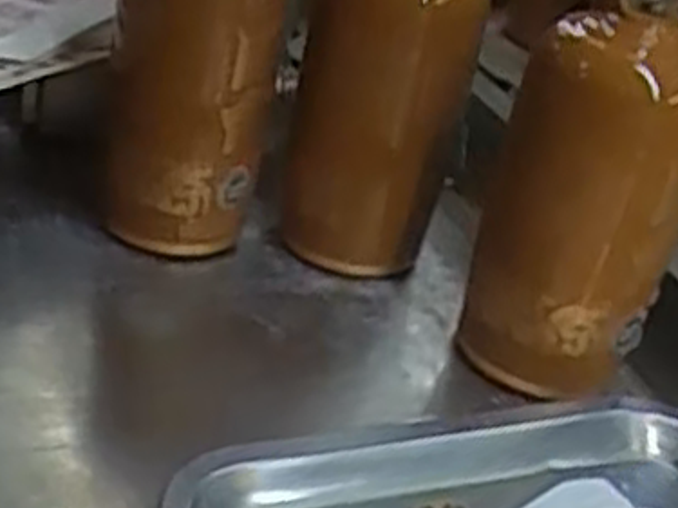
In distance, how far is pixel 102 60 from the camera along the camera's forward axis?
0.691 meters

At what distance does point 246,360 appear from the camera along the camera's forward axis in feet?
1.908

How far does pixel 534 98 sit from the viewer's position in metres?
0.578

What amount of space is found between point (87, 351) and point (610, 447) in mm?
232

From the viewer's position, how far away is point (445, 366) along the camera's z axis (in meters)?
0.621

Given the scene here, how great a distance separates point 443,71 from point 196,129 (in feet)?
0.474

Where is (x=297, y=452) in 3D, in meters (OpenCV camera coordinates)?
(-0.016, 0.078, 0.494)

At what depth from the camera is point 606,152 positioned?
1.845ft

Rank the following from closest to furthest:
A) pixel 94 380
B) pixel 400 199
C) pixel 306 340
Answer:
pixel 94 380 < pixel 306 340 < pixel 400 199

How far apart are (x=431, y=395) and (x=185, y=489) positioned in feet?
0.572

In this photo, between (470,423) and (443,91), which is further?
(443,91)

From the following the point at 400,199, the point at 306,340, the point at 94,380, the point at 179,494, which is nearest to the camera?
the point at 179,494

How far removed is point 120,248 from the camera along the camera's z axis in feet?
2.107

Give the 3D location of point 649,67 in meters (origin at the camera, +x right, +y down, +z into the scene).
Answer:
(0.133, -0.080, 0.552)

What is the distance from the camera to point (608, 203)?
56.6 cm

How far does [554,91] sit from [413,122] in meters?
0.102

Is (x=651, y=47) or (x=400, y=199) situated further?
(x=400, y=199)

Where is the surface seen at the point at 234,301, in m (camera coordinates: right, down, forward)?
(-0.052, 0.023, 0.618)

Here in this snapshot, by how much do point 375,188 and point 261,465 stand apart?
217 millimetres

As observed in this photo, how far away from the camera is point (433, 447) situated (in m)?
0.524

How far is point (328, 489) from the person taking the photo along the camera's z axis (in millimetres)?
494

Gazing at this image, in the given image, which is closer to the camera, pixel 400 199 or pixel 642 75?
pixel 642 75

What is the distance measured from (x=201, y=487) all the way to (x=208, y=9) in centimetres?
26.4
